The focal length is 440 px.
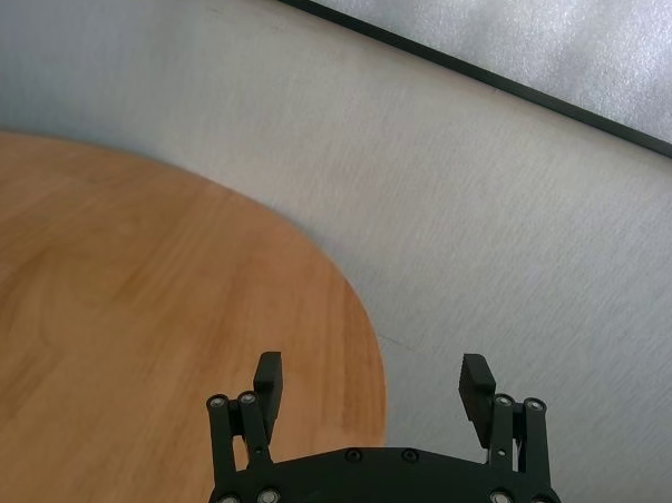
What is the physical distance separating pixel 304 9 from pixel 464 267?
349 millimetres

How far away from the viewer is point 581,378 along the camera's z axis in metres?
0.568

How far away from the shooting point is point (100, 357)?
303 mm

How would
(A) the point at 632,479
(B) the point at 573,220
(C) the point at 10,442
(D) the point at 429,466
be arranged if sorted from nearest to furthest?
(D) the point at 429,466
(C) the point at 10,442
(B) the point at 573,220
(A) the point at 632,479

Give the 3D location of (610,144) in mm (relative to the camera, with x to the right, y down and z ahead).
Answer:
(287, -113, 451)

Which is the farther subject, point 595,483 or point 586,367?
point 595,483

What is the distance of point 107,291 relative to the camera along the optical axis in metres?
0.360

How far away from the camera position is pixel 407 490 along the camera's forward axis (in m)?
0.102

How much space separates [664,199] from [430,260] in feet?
0.854

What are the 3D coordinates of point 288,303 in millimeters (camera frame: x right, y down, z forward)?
(-46, 50, 424)

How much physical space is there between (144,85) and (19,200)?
230mm

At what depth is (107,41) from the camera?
56.2cm

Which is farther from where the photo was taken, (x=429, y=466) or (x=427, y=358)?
(x=427, y=358)

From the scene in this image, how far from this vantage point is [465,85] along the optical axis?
1.536 ft

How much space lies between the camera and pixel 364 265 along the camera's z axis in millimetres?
589

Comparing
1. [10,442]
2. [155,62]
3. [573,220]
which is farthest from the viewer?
[155,62]

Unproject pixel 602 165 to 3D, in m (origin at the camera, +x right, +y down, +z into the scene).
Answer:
(0.285, -0.092, 0.462)

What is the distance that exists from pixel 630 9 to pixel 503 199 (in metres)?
0.210

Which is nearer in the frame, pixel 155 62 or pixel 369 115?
pixel 369 115

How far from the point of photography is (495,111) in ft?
1.544

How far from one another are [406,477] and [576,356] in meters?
0.546

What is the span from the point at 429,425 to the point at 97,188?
21.89 inches

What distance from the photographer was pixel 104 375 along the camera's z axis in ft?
0.960
